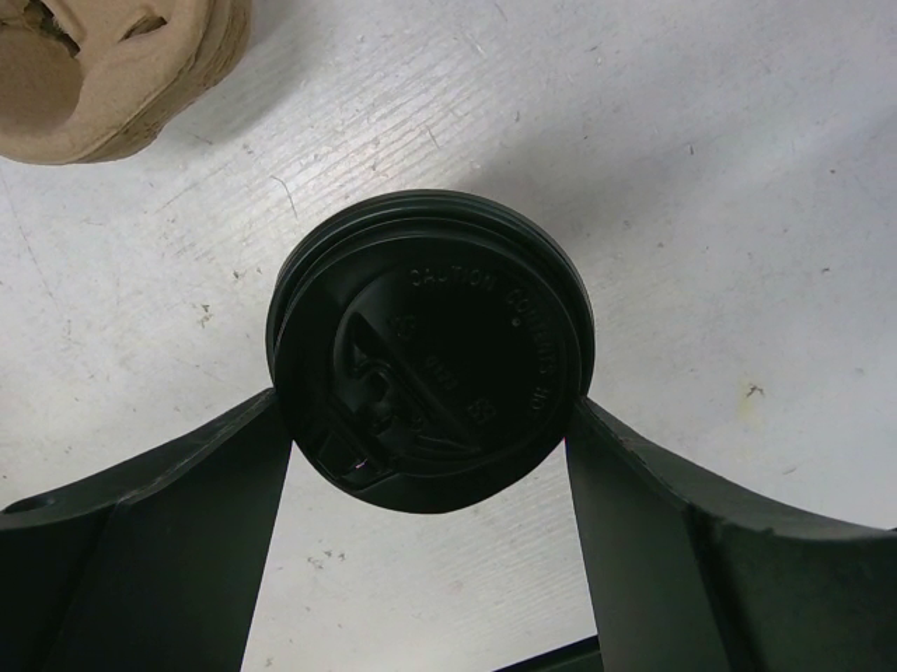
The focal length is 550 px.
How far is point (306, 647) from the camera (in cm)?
33.5
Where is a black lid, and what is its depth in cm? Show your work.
Position in the image: (430, 346)
Endpoints: (281, 398), (586, 296)
Apparent size = √((586 − 281)² + (398 − 296)²) = 322 px
Physical size ≈ 8.0 cm
Depth = focal length × physical size ÷ apparent size = 550 × 8.0 ÷ 322 = 13.7 cm
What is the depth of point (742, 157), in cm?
22.3
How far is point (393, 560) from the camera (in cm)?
30.7
